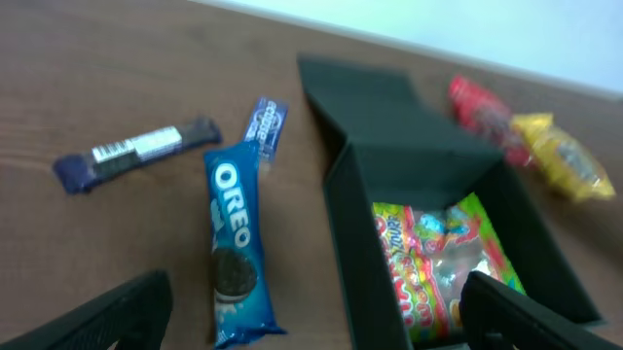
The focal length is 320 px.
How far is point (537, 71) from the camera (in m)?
0.748
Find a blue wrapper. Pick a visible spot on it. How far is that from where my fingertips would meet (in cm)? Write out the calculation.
Where the fingertips would meet: pixel (311, 287), depth ≈ 9.5 cm
Blue wrapper: pixel (267, 121), depth ≈ 35.6 cm
Forward = object depth − fingertip depth = 35.6 − 9.5 = 26.1 cm
Right of the fingertips ≈ -5.2 cm
Down from the fingertips ≈ -9.5 cm
Total distance = √(forward² + right² + down²) = √(26.1² + (-5.2)² + (-9.5)²) = 28.3 cm
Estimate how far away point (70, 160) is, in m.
0.260
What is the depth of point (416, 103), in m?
0.505
